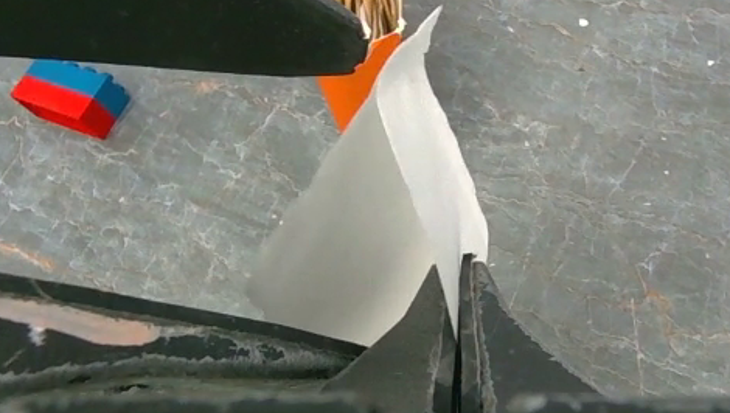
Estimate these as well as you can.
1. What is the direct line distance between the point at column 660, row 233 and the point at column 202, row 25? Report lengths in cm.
around 36.7 cm
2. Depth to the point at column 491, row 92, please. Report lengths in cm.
around 48.1 cm
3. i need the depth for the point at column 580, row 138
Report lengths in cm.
around 45.3 cm
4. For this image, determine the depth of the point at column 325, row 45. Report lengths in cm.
around 13.2 cm
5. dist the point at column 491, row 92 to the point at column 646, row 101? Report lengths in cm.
around 11.1 cm
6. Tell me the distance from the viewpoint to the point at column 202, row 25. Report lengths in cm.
around 12.7 cm
